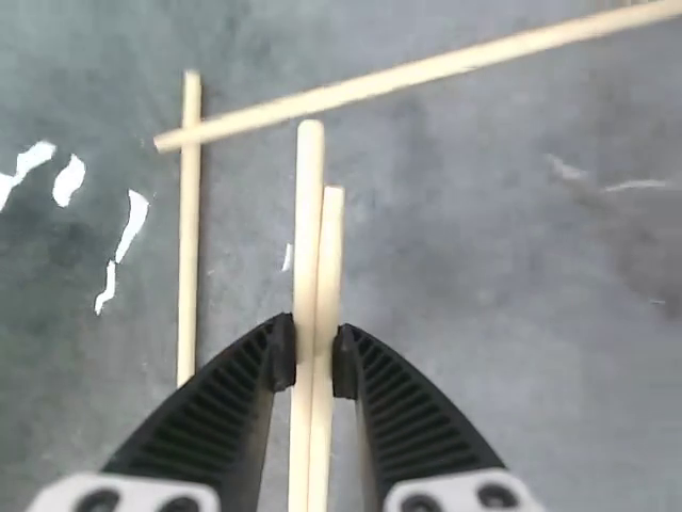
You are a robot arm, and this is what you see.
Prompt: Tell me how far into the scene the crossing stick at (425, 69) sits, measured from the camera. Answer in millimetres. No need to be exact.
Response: 166

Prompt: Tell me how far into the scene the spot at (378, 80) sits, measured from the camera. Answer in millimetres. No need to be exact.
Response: 167

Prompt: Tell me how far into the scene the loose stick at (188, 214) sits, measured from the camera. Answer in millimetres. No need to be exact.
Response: 173

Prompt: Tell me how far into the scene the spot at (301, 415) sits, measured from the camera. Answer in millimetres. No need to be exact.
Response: 140

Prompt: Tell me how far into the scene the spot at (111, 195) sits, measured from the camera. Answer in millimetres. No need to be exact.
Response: 175

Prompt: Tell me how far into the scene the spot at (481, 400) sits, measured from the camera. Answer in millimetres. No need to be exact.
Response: 190

